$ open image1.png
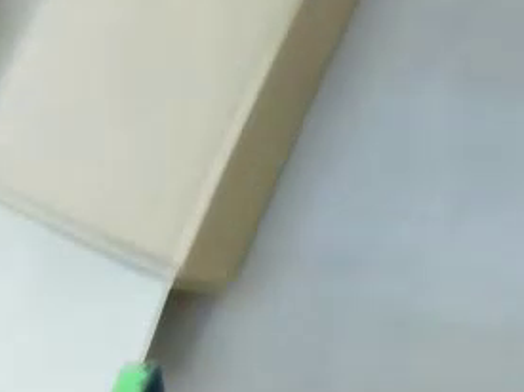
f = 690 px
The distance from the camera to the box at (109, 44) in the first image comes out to 34 centimeters.
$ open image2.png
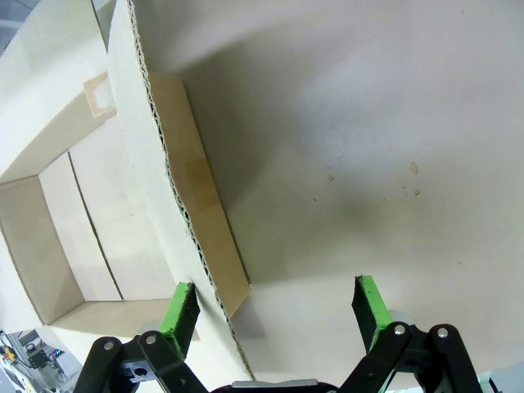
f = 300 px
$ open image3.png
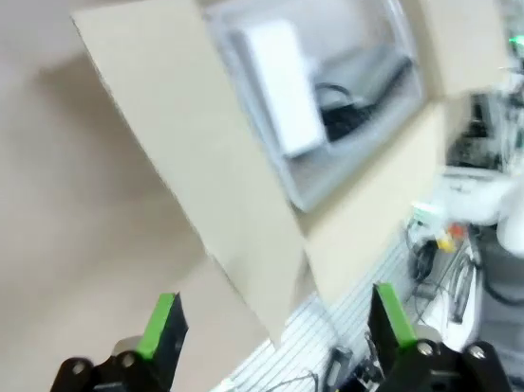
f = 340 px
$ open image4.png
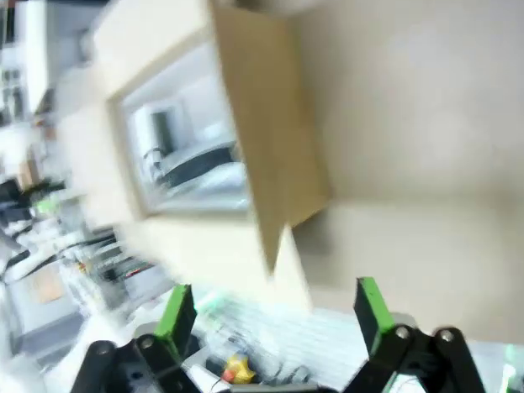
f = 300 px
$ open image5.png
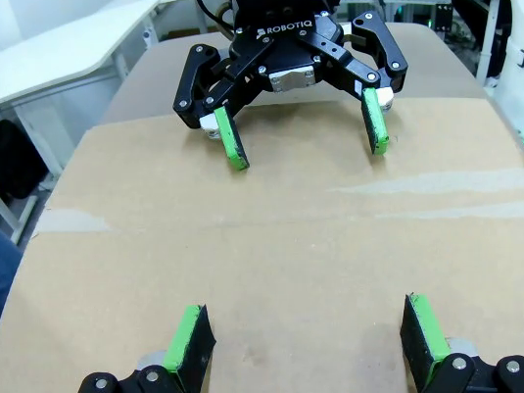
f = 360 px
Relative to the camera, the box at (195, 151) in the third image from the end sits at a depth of 22 centimeters.
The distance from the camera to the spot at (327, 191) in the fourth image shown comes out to 39 centimeters.
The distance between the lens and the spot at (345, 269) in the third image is 39 centimeters.
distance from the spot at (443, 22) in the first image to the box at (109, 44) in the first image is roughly 23 centimeters
